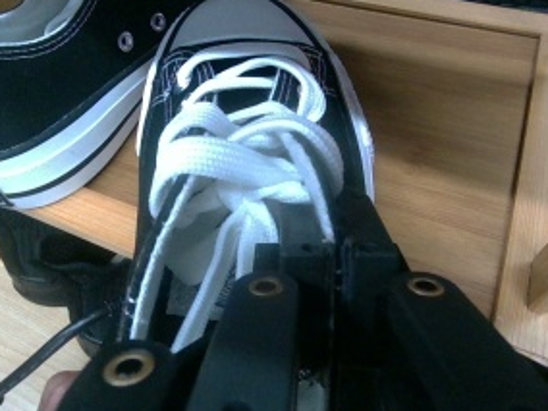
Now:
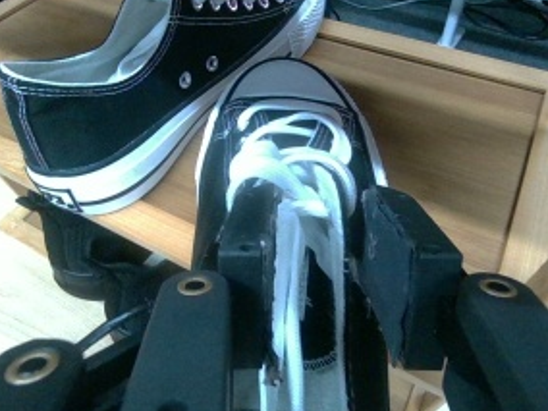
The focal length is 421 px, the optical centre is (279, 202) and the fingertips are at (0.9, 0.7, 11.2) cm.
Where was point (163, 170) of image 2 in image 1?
[109, 151]
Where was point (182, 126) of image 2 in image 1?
[129, 97]
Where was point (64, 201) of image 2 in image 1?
out of view
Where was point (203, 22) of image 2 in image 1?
out of view
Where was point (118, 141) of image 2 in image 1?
[45, 117]
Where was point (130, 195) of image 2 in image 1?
[69, 183]
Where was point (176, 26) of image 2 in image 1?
out of view
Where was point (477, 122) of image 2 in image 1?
[468, 73]
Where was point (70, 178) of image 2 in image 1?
out of view
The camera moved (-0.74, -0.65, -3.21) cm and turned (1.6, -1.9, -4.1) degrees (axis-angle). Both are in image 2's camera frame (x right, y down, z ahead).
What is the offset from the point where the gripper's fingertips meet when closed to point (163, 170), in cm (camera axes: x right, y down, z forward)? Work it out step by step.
In image 1: (109, 151)
Lens distortion: small
Corrected for the turn = (109, 151) rotated by (-1.6, 1.9, 4.1) degrees = (129, 152)
Disparity in x = 129 − 163 = -34 px
Pixels from centre = 129 − 279 = -150 px
Depth = (focal length × move right − pixels from centre × move ahead) ÷ disparity = (421 × (-0.74) − (-150) × (-3.21)) ÷ (-34) = (-311.54 − 481.5) ÷ (-34) = -793.04 ÷ (-34) = 23.3 cm
Right of the camera = (x − centre x) × depth ÷ focal length = (163 − 279) × 23.3 ÷ 421 = -6.4 cm
Down from the camera = (y − centre y) × depth ÷ focal length = (170 − 202) × 23.3 ÷ 421 = -1.8 cm
Offset = (right, down, depth) − fingertips = (-6.4, -1.8, 23.3) − (0.9, 0.7, 11.2) = (-7.3, -2.5, 12.1) cm
Between the fingers? no
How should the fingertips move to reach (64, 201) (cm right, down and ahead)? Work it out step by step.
In image 1: out of view, so can't triangulate
Depth by eye ≈ 21.0 cm
Right of the camera = (x − centre x) × depth ÷ focal length = (64 − 279) × 21.0 ÷ 421 = -10.7 cm
Down from the camera = (y − centre y) × depth ÷ focal length = (201 − 202) × 21.0 ÷ 421 = 0.0 cm
Offset = (right, down, depth) − fingertips = (-10.7, 0.0, 21.0) − (0.9, 0.7, 11.2) = (-11.6, -0.7, 9.8) cm
Between the fingers? no
